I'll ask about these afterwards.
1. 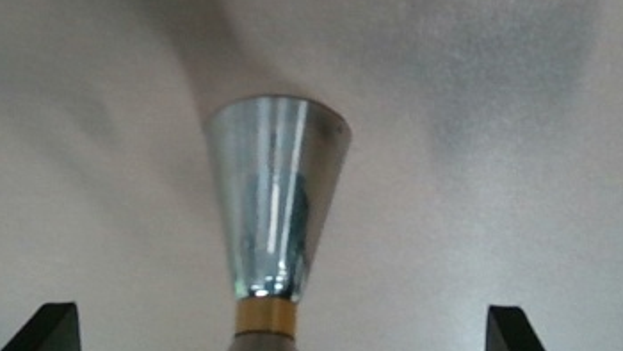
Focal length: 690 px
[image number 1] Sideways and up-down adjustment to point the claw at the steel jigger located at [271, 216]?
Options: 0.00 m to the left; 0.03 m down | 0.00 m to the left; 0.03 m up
0.00 m to the left; 0.03 m up

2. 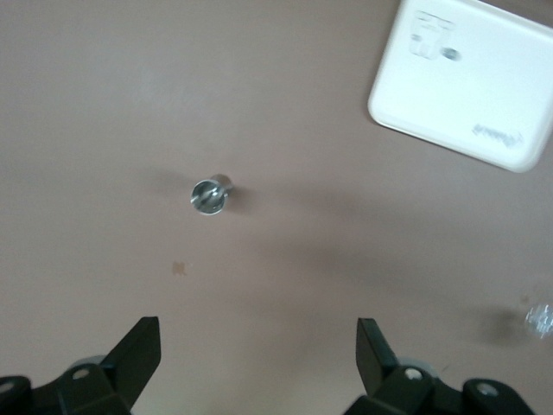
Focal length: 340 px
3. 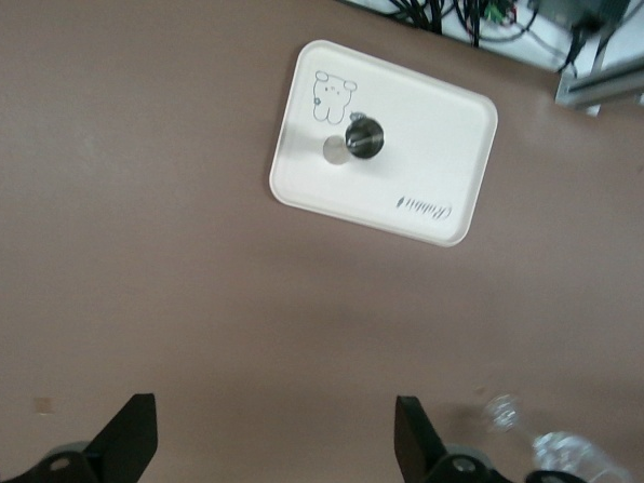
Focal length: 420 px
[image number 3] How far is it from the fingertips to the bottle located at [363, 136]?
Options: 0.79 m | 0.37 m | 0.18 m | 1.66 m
0.37 m

